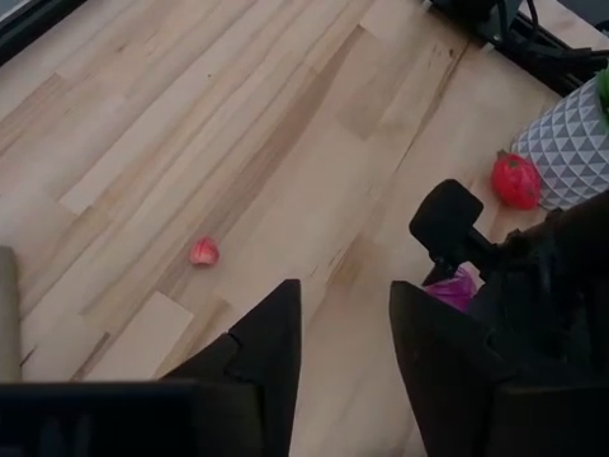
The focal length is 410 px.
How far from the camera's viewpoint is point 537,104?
58.7 cm

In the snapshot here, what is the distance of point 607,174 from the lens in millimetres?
431

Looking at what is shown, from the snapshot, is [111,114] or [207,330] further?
[111,114]

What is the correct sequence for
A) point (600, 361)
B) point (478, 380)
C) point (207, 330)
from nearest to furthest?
1. point (478, 380)
2. point (600, 361)
3. point (207, 330)

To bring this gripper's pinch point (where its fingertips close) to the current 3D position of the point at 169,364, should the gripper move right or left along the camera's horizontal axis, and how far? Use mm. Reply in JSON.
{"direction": "left", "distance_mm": 129}

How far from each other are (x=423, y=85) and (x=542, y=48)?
0.198 m

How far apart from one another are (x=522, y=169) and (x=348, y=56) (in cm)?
25.3

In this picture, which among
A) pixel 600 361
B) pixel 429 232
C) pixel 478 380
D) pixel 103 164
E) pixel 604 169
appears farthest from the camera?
pixel 604 169

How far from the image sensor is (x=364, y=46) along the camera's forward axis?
0.536 metres

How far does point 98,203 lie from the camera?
38.4 cm

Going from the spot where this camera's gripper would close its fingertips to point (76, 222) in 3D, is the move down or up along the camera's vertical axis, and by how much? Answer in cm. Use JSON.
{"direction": "up", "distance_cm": 2.5}

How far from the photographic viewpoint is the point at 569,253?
0.259 meters

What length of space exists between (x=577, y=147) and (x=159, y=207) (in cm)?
44.5

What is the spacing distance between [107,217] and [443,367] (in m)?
0.374

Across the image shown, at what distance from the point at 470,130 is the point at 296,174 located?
253 millimetres

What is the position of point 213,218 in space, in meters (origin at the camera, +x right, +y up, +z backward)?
(-0.090, 0.009, -0.408)

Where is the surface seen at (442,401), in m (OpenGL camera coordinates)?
(0.025, -0.032, -0.075)

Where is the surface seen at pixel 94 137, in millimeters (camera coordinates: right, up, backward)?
(-206, 89, -403)

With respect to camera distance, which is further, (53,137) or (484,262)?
(53,137)

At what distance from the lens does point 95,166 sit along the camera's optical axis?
394mm

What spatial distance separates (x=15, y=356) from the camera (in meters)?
0.325

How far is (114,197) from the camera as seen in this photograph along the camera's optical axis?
39.0 cm

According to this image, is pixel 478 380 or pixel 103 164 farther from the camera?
pixel 103 164

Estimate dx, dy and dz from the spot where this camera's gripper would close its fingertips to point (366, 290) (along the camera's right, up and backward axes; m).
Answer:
(0.052, -0.044, -0.315)

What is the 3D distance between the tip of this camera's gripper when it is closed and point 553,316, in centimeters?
23.0

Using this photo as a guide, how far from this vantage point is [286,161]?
0.450 meters

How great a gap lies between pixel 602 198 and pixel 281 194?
0.920ft
